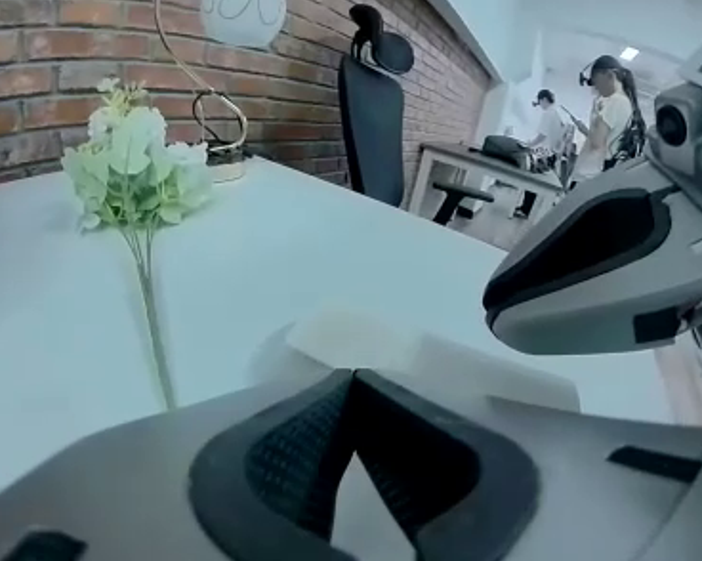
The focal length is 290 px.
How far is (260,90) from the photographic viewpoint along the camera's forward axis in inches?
24.26

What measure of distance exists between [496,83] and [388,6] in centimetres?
207.4

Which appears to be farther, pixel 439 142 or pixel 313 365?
pixel 439 142

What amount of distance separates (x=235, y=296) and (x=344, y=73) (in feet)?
1.967

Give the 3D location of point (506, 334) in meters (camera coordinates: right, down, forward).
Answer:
(0.067, 0.025, 0.116)

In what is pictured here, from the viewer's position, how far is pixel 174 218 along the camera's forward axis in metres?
0.269

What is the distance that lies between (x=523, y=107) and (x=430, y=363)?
4.007 m

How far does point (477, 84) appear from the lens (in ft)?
6.392

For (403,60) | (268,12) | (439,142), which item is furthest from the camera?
(439,142)

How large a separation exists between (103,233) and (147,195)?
0.060 metres

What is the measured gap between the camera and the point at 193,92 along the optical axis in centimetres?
49.4

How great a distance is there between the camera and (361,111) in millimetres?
651

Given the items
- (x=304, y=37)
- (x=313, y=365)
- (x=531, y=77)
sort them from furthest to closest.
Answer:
(x=531, y=77)
(x=304, y=37)
(x=313, y=365)

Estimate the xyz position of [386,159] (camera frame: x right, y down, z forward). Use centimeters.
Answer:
(11.3, -38.2, 85.0)

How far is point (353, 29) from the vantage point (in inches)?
28.71

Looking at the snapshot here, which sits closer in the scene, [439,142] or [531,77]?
[439,142]

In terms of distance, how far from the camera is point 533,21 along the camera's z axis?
170.7cm

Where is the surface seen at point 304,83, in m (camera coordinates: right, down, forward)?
(-0.140, -0.571, 0.708)

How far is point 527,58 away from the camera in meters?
1.907

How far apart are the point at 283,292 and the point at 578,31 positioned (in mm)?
3336

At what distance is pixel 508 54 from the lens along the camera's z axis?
6.311 feet

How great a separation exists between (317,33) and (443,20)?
978 millimetres

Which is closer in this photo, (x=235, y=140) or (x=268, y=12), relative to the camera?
(x=268, y=12)
